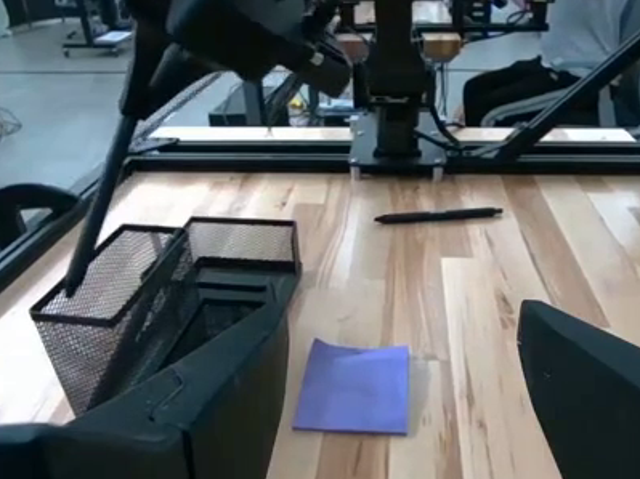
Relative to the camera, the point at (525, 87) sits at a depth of 1632 mm.
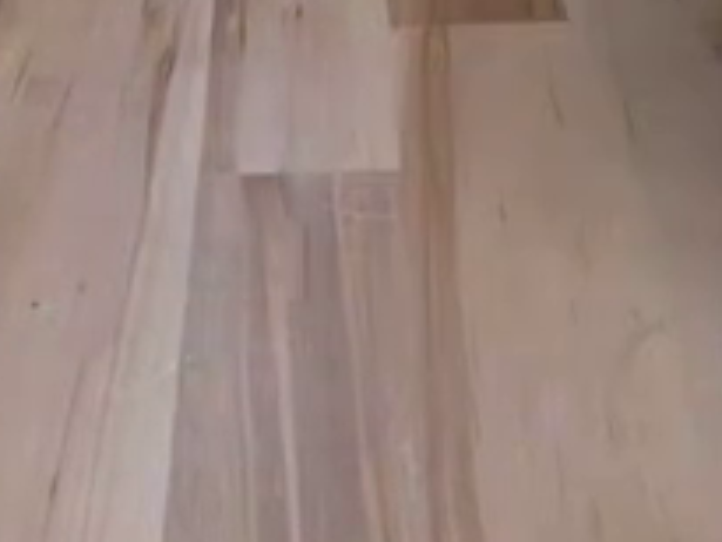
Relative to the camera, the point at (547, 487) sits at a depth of 199 mm.
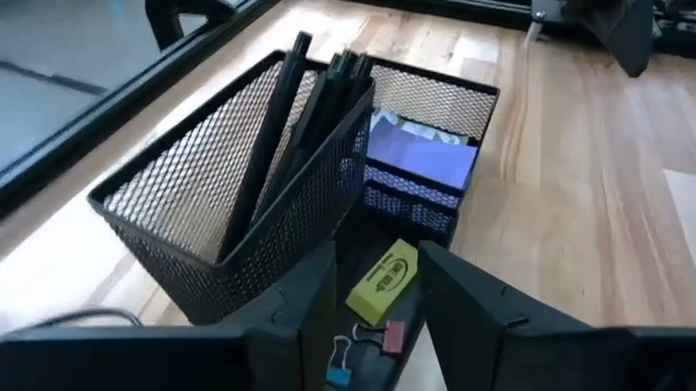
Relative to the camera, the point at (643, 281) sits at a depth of 205 mm.
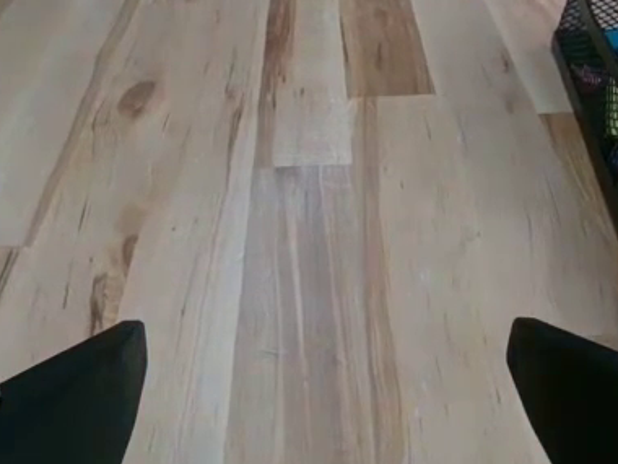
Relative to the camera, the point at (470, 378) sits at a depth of 166 mm.
